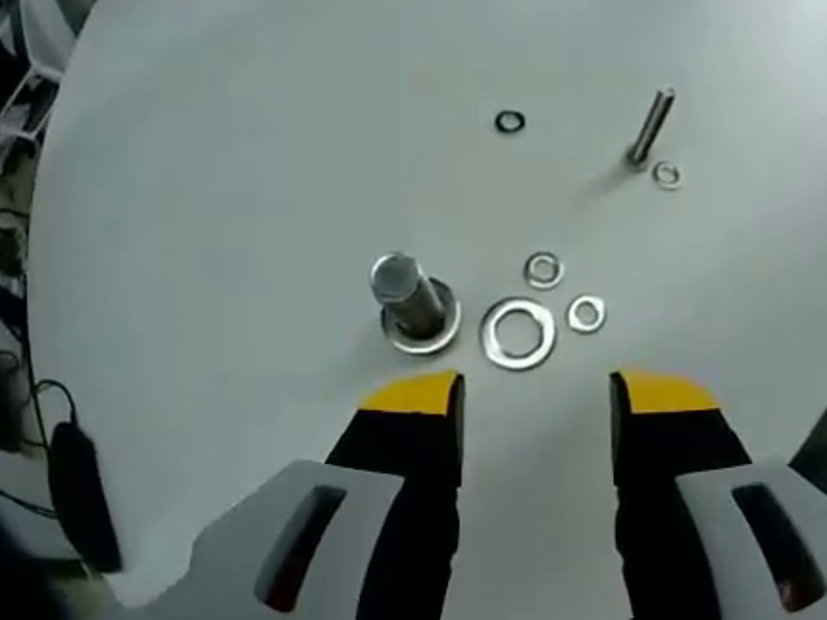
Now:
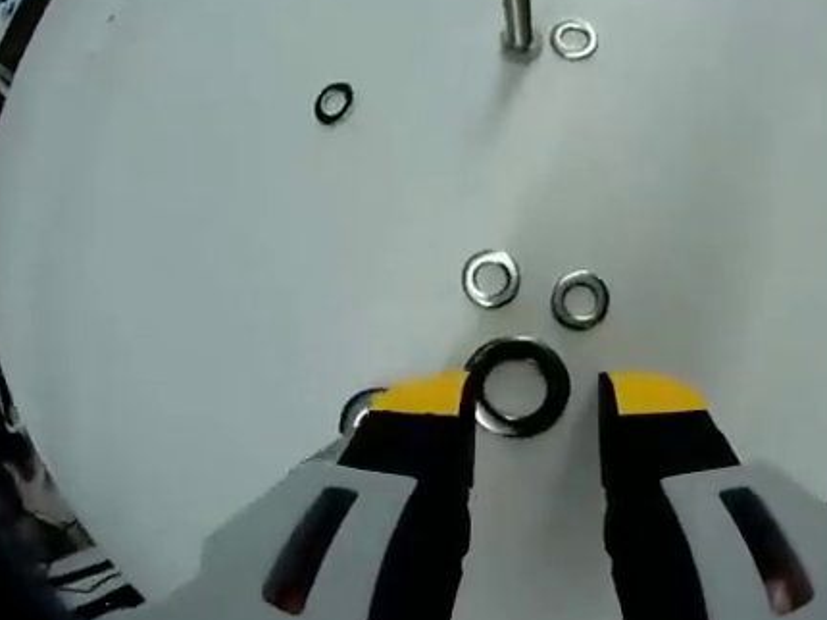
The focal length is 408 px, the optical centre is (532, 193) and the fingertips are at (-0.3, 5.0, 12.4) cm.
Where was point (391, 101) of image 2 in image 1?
[539, 141]
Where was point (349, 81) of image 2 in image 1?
[524, 115]
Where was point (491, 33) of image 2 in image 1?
[622, 140]
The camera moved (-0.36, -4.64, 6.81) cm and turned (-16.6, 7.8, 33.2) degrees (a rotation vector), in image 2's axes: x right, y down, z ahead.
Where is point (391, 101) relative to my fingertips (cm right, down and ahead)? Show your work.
Match in image 1: (539, 141)
Lens distortion: too large to triangulate
Estimated depth ≈ 15.0 cm
Right of the camera ≈ -5.5 cm
Down from the camera ≈ -3.6 cm
Offset = (right, down, depth) - fingertips = (-5.5, -3.6, 15.0) - (-0.3, 5.0, 12.4) = (-5.2, -8.6, 2.6) cm
Between the fingers? no
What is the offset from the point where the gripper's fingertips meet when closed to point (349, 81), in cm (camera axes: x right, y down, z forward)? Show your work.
Match in image 1: (524, 115)
Lens distortion: too large to triangulate
Estimated depth ≈ 15.3 cm
Right of the camera ≈ -7.6 cm
Down from the camera ≈ -4.6 cm
Offset = (right, down, depth) - fingertips = (-7.6, -4.6, 15.3) - (-0.3, 5.0, 12.4) = (-7.3, -9.6, 2.9) cm
Between the fingers? no
